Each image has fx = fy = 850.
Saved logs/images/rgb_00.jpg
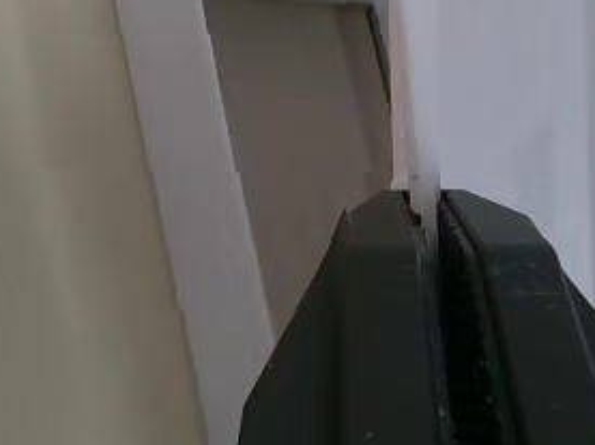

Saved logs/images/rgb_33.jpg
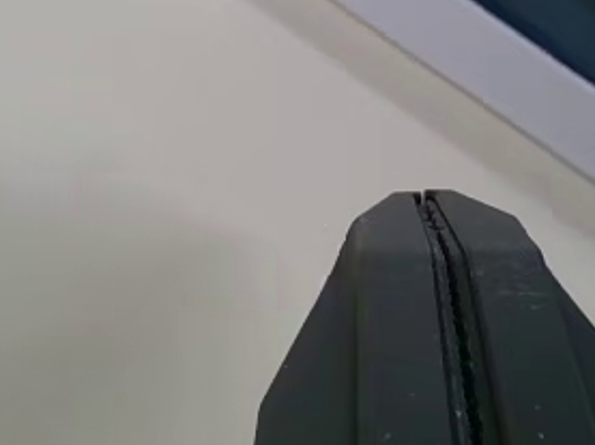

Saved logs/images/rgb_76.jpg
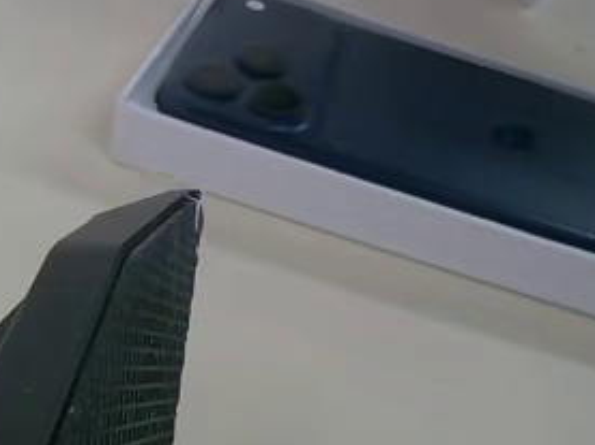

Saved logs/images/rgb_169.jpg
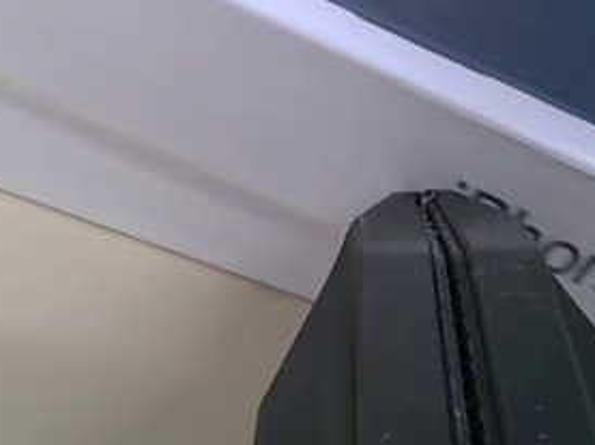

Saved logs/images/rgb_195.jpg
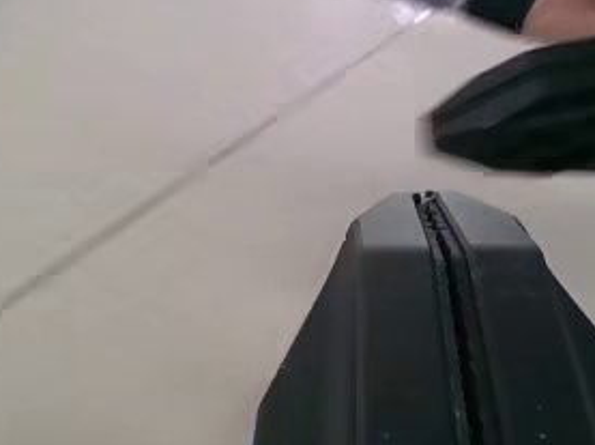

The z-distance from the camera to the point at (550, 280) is 7.5 centimetres.
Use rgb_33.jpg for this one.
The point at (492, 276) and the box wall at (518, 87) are 13.0 centimetres apart.
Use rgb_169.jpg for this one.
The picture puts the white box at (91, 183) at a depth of 11.8 centimetres.
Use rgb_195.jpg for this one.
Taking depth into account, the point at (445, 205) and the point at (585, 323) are 2.3 centimetres apart.
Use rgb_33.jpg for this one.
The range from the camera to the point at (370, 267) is 7.5 centimetres.
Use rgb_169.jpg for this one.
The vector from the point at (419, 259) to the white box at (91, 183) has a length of 5.7 centimetres.
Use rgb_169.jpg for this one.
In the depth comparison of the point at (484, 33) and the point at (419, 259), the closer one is the point at (419, 259).
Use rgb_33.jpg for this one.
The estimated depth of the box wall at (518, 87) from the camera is 19.3 centimetres.
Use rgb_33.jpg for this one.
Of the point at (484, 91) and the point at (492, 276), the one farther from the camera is the point at (484, 91).
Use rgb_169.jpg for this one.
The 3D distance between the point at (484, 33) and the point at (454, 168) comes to 2.0 centimetres.
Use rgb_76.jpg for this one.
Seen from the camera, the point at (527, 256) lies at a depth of 22.1 centimetres.
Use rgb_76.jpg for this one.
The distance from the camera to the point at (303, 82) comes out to 24.3 centimetres.
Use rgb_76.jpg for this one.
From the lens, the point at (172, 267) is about 9.5 centimetres away.
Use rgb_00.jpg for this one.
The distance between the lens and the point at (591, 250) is 16.0 centimetres.
